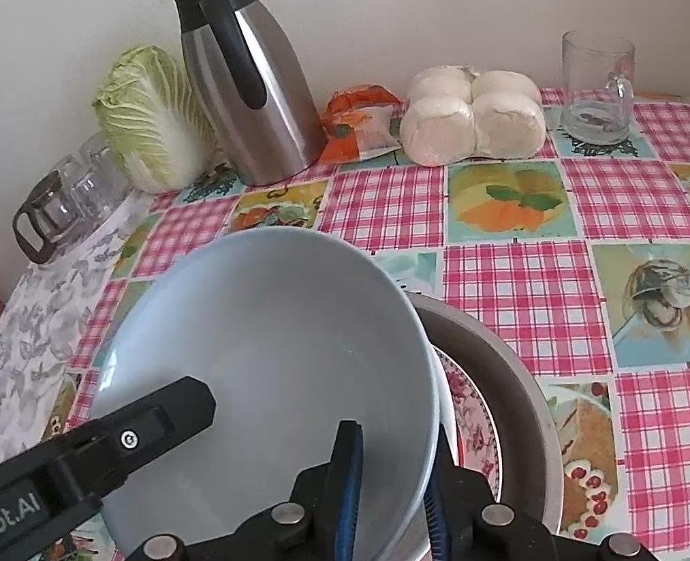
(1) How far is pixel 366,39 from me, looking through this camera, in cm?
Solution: 52.1 centimetres
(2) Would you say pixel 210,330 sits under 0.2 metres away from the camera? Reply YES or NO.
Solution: YES
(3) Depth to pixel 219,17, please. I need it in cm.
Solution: 31.7 centimetres
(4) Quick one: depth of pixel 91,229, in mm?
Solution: 584 millimetres
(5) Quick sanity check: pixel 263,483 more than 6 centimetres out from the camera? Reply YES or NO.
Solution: YES
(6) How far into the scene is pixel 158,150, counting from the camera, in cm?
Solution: 49.0 centimetres
